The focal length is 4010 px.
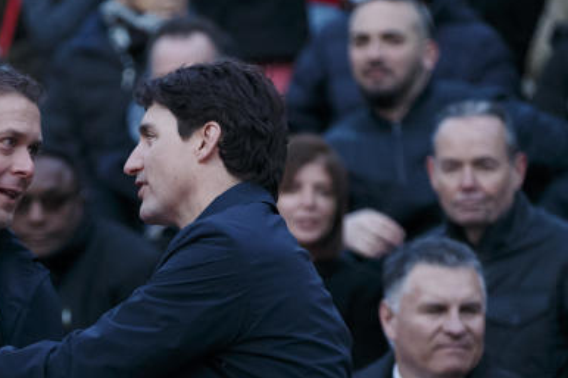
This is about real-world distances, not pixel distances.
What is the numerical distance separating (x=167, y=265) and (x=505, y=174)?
20.8 ft

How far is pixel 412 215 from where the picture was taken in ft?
55.2

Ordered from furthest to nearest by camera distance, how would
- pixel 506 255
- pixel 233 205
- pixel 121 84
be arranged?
pixel 121 84, pixel 506 255, pixel 233 205

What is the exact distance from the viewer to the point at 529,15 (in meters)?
23.7

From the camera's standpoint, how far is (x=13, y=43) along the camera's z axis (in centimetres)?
2086

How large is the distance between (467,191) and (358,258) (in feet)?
4.05

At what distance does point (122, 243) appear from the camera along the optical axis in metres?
16.0

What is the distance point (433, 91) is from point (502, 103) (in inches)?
50.6

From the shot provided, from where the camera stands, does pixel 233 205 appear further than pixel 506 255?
No

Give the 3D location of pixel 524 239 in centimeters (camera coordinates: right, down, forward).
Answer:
(90, 19, 1503)

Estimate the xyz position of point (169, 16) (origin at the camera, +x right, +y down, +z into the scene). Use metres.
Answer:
(-0.54, -0.81, 18.93)

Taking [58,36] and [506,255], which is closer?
[506,255]

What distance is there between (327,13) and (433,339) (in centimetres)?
825

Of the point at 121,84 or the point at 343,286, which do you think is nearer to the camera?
the point at 343,286

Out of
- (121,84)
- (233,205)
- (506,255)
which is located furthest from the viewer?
(121,84)

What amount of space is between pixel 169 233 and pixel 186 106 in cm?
826

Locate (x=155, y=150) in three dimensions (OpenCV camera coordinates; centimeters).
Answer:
(-29, -9, 913)

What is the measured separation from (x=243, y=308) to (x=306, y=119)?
9.92 metres

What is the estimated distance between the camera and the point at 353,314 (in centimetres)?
1525

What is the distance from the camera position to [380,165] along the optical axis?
17.1 m

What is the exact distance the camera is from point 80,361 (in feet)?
28.7

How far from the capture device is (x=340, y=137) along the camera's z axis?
56.9 feet

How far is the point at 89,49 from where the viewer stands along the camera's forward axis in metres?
18.8
